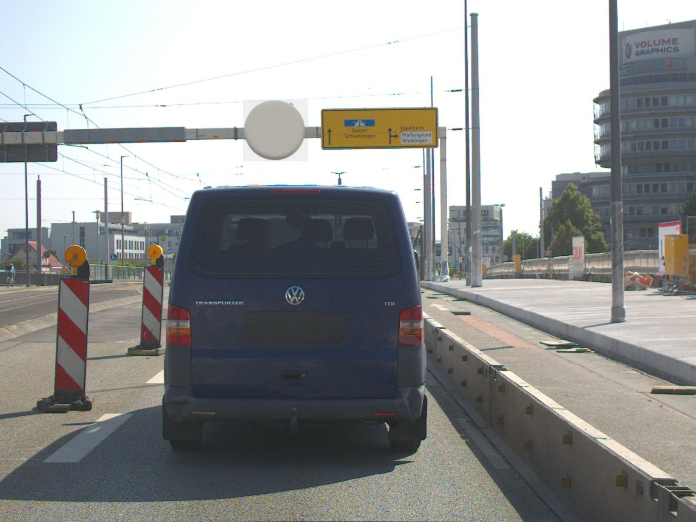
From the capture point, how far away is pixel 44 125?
75.5 m

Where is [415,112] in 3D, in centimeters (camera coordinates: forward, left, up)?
(7402, -333, 732)

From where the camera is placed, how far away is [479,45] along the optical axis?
187 feet

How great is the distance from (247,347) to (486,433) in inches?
119

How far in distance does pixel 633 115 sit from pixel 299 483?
685 inches

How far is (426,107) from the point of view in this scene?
243 feet

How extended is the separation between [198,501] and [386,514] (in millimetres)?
1196

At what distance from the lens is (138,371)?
17.7 metres

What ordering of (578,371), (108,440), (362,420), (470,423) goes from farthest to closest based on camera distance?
(578,371) → (470,423) → (108,440) → (362,420)

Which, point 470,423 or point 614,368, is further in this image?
point 614,368

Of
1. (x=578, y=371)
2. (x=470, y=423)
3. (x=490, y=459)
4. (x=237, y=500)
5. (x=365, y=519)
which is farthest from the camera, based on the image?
(x=578, y=371)

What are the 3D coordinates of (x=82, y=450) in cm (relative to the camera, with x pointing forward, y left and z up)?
(1100, 196, -139)

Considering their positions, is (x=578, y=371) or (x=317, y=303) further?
(x=578, y=371)

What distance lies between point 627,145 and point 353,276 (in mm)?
16486

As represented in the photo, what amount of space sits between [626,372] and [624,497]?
1250 centimetres

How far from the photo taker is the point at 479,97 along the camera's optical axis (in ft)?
187

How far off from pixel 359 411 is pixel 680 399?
22.8ft

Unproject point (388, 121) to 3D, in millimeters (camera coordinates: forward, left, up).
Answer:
(74037, -2012, 6890)

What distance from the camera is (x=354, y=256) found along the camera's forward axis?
9998 millimetres

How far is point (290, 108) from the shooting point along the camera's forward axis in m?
76.2

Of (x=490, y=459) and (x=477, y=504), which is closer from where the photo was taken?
(x=477, y=504)

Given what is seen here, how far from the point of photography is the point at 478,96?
187 ft

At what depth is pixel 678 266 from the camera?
46121 millimetres
